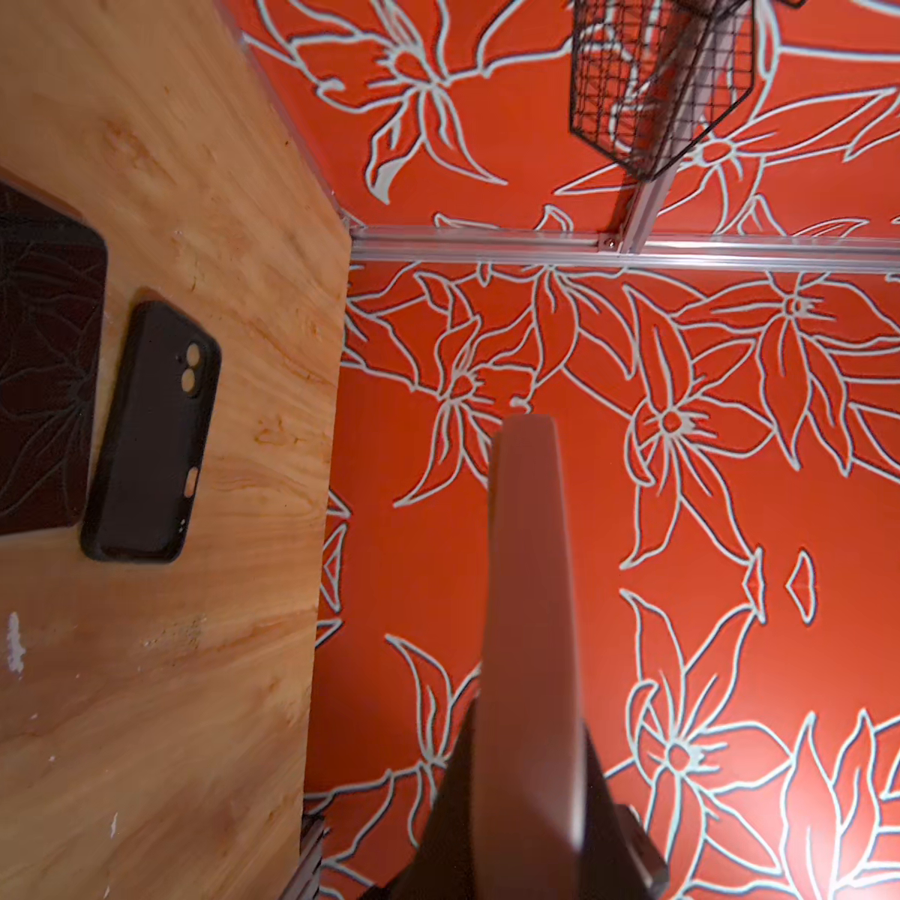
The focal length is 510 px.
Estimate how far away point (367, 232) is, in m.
0.73
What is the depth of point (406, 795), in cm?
64.7
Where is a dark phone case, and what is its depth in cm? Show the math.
Location: (136, 517)
Opposite edges: (128, 560), (184, 315)
Span in the image = sqrt((184 - 128)^2 + (560 - 315)^2) = 251 px
Real span ≈ 15.2 cm
Distance from the camera = focal length * real span / span in the image = 510 * 15.2 / 251 = 30.9 cm
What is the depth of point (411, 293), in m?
0.75
